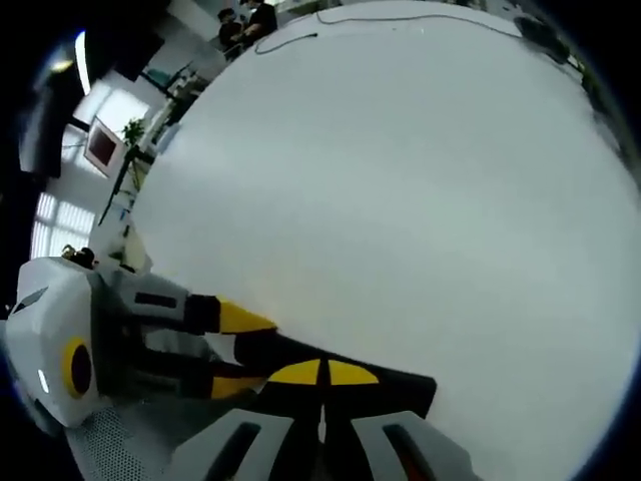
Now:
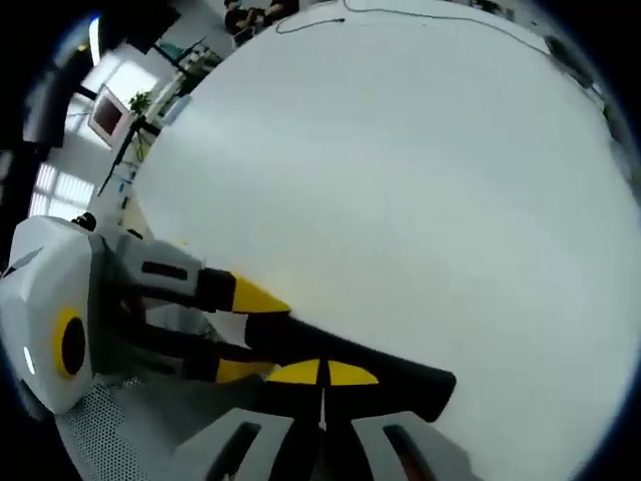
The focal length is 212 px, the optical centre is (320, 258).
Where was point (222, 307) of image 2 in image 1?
[211, 329]
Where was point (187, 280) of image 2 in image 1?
[176, 307]
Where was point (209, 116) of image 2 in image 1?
[198, 144]
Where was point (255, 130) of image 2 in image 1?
[239, 157]
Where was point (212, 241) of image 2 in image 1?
[206, 266]
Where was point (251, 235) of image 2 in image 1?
[240, 259]
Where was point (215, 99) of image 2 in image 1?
[203, 126]
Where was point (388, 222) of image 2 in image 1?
[362, 237]
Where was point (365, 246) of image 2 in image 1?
[341, 262]
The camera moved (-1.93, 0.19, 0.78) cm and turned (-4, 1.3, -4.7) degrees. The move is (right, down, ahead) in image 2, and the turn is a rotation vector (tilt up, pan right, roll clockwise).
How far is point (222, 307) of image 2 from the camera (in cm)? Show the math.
Same point in image 1: (211, 329)
Lens distortion: too large to triangulate
Depth ≈ 11.3 cm
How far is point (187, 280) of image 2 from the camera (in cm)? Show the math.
Same point in image 1: (176, 307)
Lens distortion: too large to triangulate
Depth ≈ 9.9 cm
